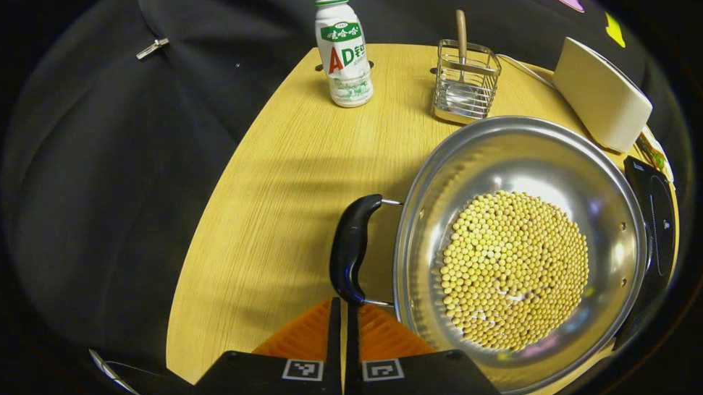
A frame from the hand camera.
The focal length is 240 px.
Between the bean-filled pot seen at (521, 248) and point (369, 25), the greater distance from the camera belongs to point (369, 25).
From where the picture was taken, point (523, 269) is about 16.8 centimeters away.
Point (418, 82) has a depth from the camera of 35.0 centimeters.
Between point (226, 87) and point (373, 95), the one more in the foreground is point (373, 95).
